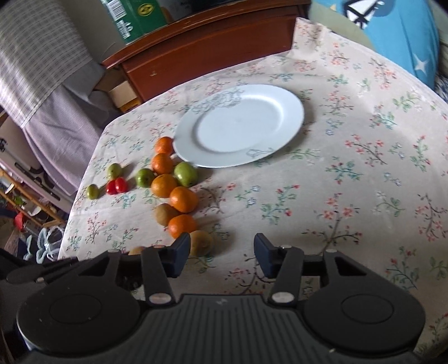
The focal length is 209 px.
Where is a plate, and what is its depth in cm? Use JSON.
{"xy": [238, 125], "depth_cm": 30.6}
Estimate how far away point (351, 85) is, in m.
0.28
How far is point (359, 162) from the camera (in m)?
0.20
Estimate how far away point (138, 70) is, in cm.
41.4
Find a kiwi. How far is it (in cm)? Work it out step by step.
Position in the image: (200, 242)
Endpoints: (200, 230), (200, 256)
Span in the image = 256 - 230 = 26 px
Physical span: about 2.5 cm
Distance from the camera = focal length * physical span / span in the image = 209 * 2.5 / 26 = 20.1 cm
